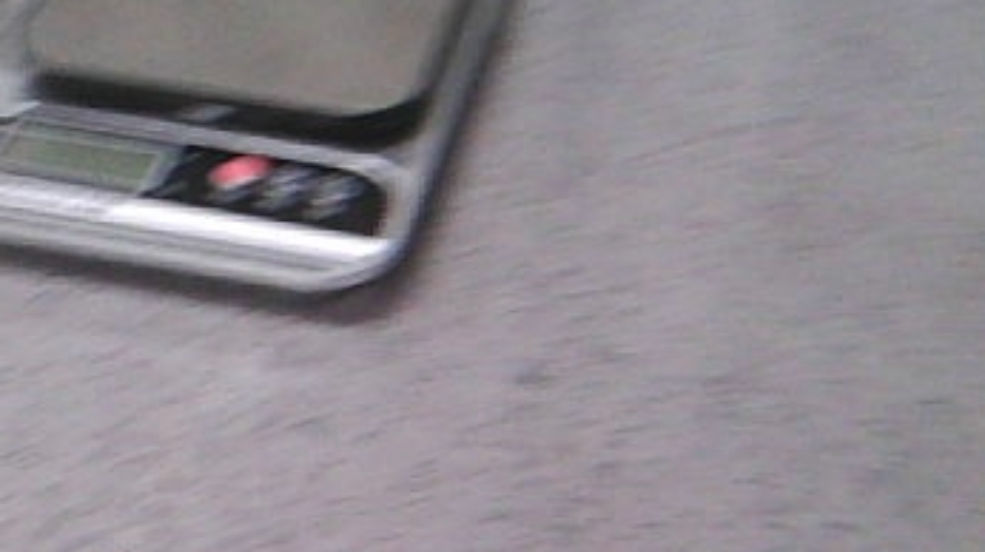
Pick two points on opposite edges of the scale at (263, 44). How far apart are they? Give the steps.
Real size ≈ 14.3 cm
Edges: (23, 33), (467, 105)
Size in pixels = √((467 − 23)² + (105 − 33)²) = 450 px
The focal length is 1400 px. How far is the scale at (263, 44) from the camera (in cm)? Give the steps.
Depth = focal length × real size ÷ size in pixels = 1400 × 14.3 ÷ 450 = 44.5 cm
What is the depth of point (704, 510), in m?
0.351
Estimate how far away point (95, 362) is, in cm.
39.0
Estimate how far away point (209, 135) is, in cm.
42.7
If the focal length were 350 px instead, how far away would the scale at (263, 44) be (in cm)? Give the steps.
Depth = focal length × real size ÷ size in pixels = 350 × 14.3 ÷ 450 = 11.1 cm
